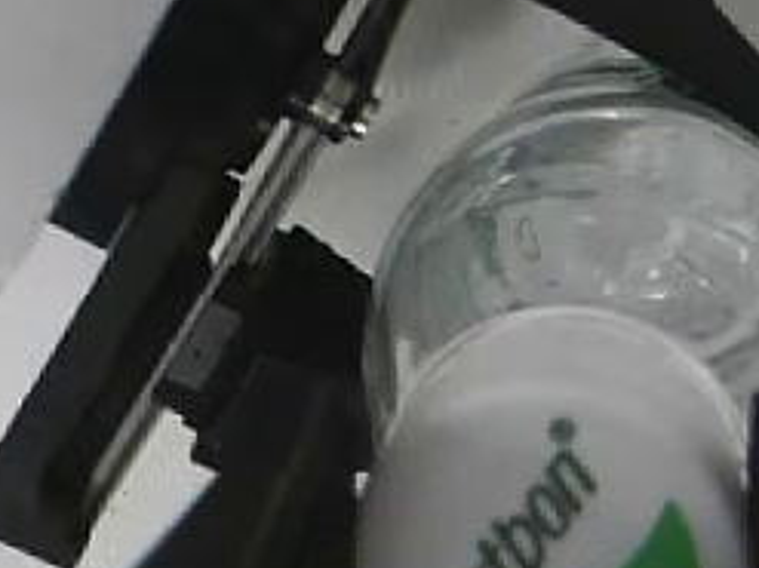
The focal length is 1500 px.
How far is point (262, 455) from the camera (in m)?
0.103
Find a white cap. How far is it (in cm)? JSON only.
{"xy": [554, 560], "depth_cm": 11.2}
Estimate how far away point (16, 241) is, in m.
0.136
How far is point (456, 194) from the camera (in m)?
0.178
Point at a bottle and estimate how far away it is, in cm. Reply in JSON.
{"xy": [603, 274], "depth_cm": 16.2}
